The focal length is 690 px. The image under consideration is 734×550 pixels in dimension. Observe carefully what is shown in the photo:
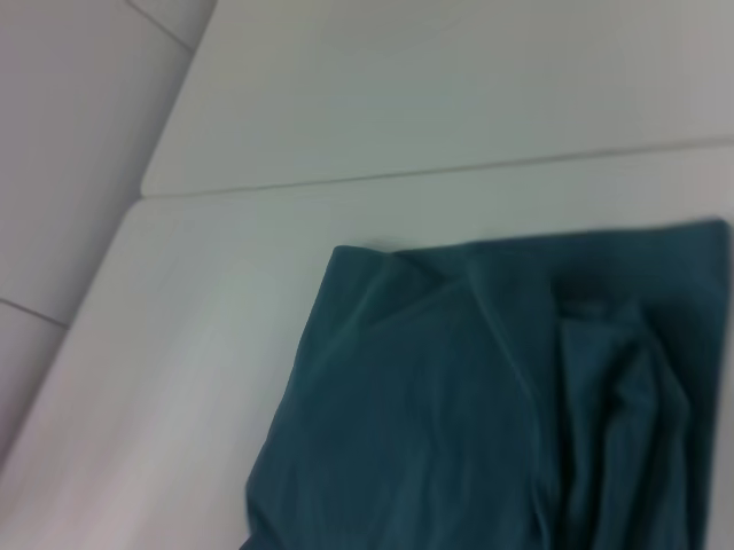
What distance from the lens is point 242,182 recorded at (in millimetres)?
685

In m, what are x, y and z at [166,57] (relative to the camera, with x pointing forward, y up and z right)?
(0.933, 0.294, -0.274)

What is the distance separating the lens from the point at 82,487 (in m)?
0.624

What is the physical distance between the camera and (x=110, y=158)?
2.951ft

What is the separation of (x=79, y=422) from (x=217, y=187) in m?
0.266

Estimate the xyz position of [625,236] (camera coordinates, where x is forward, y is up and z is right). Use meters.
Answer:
(0.389, 0.023, 0.141)

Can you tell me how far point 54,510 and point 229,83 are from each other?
0.480 meters

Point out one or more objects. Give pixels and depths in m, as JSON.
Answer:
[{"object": "wall", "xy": [459, 80], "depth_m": 0.543}]

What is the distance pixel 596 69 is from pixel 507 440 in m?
0.263

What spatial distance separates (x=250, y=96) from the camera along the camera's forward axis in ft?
2.470

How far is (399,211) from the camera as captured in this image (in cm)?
52.1

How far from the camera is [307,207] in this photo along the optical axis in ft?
1.962

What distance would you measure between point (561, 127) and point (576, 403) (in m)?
0.211

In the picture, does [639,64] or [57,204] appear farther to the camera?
[57,204]

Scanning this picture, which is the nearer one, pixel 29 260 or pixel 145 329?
pixel 145 329

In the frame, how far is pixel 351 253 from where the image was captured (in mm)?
526

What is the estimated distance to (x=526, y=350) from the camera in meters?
0.343

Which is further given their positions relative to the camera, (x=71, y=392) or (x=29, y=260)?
(x=29, y=260)
